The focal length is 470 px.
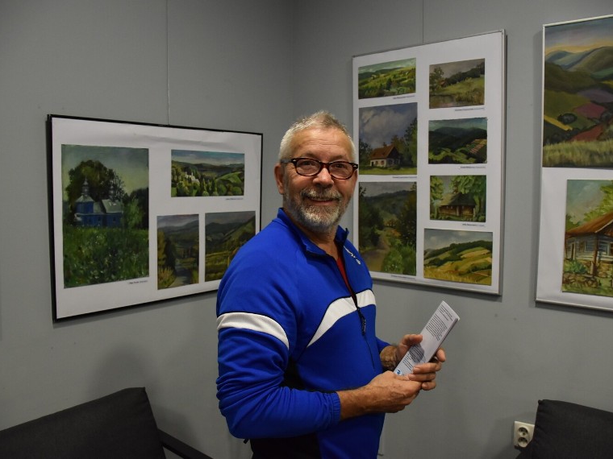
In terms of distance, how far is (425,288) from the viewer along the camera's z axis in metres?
2.20

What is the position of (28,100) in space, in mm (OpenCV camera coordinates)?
(-942, -439, 1627)

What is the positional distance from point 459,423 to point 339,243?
1.14 m

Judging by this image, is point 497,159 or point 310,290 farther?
point 497,159

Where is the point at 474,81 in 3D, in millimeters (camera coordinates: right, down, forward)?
(706, -622, 1981)

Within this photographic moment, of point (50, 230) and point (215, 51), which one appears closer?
point (50, 230)

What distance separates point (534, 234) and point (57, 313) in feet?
6.02

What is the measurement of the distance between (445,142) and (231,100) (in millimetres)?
1041

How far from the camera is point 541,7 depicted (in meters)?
1.83

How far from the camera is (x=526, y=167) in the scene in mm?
1895

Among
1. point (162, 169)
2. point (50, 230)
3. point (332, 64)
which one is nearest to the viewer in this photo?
point (50, 230)

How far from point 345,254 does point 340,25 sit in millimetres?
1437

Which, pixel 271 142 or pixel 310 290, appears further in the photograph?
pixel 271 142

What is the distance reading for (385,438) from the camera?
2.34m

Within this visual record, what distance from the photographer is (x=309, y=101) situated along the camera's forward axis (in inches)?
102

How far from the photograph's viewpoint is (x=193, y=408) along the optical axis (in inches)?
87.3

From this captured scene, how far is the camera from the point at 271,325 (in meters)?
1.13

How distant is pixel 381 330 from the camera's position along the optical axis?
2338mm

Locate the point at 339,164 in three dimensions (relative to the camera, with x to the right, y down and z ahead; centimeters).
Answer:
(10, -19, 140)

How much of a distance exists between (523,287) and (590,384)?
1.40 feet

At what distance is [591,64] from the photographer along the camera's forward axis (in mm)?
1712

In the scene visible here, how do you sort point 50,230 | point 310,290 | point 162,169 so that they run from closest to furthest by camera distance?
1. point 310,290
2. point 50,230
3. point 162,169

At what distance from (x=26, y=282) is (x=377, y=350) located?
122 cm
